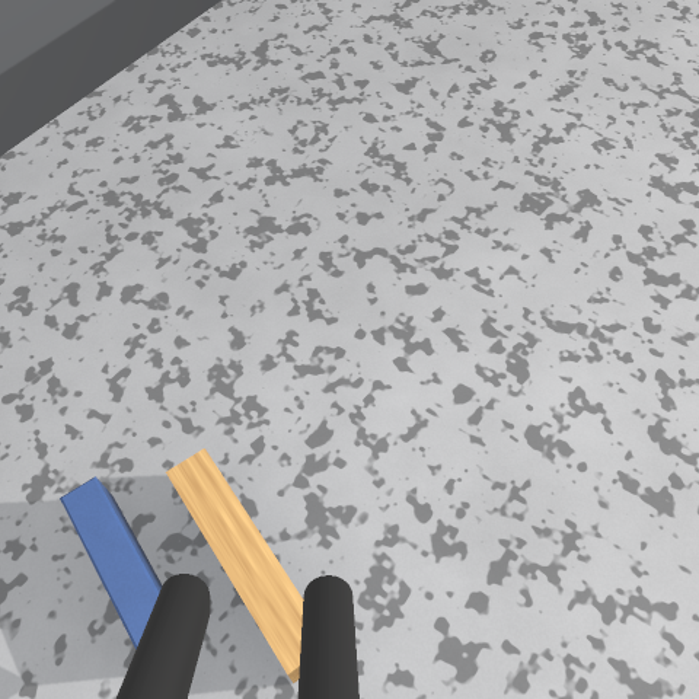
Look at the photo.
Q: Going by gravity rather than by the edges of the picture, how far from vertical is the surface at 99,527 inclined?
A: 90 degrees.
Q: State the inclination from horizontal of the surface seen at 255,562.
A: 0 degrees.
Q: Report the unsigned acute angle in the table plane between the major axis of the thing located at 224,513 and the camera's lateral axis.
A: 54 degrees.
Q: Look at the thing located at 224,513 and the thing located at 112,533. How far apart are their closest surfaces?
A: 0.02 metres.
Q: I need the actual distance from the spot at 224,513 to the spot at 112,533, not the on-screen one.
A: 0.03 metres.
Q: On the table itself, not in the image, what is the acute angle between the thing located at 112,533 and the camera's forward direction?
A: 36 degrees.
